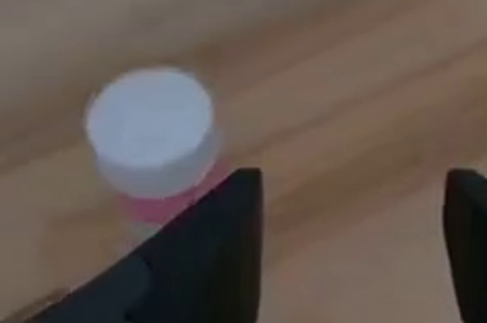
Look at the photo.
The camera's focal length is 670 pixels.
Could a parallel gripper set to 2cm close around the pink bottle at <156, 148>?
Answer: no
